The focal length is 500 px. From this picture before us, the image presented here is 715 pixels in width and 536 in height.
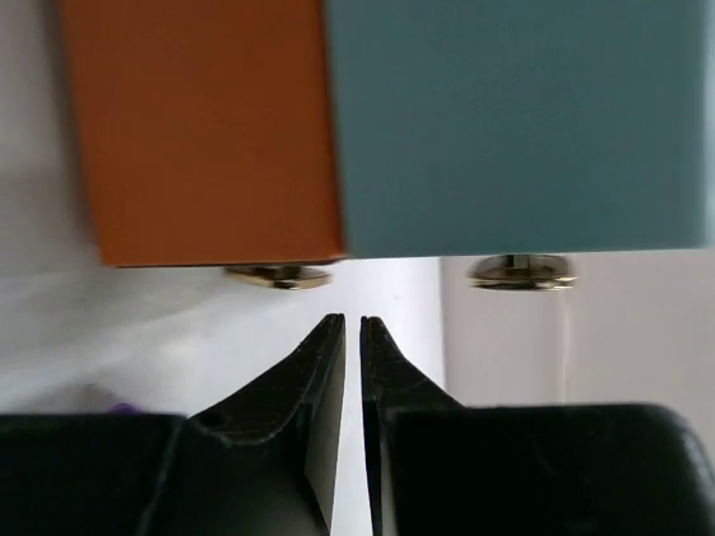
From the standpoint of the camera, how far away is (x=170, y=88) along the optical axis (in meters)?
0.117

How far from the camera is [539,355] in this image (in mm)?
564

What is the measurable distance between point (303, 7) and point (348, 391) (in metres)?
0.235

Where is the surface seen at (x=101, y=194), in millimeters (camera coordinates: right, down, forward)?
(-66, -19, 130)

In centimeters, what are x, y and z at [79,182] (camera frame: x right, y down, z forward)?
(-7.3, -2.2, 13.2)

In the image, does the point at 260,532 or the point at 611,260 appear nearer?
the point at 260,532

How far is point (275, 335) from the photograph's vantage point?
223 mm

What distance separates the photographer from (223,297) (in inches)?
7.39

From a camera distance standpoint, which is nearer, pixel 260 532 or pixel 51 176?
pixel 260 532

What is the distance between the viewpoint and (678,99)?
0.082 meters

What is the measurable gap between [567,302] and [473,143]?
0.505m

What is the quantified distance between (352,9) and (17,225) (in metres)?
0.090

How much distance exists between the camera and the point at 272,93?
10.8 centimetres

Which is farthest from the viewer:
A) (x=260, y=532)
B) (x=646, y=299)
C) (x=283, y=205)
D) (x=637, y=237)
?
(x=646, y=299)

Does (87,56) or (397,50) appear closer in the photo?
(397,50)

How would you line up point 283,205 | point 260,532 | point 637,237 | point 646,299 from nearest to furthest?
point 260,532
point 637,237
point 283,205
point 646,299

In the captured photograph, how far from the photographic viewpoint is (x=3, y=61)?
0.375ft

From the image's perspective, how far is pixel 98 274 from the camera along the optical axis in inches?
5.38

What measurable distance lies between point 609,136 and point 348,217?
52mm

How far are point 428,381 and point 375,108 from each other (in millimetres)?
55

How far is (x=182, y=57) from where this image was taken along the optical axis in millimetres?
114

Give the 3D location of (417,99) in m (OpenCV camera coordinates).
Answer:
(0.012, -0.033, 0.097)

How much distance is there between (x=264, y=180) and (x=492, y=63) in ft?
0.175
